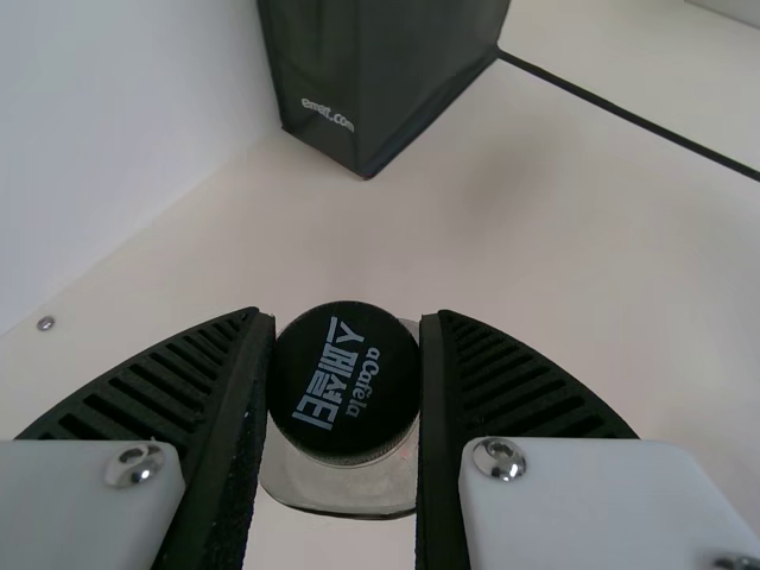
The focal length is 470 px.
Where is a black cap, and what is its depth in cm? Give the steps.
Pixel: (344, 374)
Edge pixels: (343, 302), (343, 463)
Size in pixels = 463 − 302 = 161 px
Actual size ≈ 3.9 cm
Distance from the camera = focal length × actual size ÷ size in pixels = 470 × 3.9 ÷ 161 = 11.4 cm
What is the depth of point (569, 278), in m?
0.450
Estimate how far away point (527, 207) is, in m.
0.491
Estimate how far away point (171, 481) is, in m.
0.066
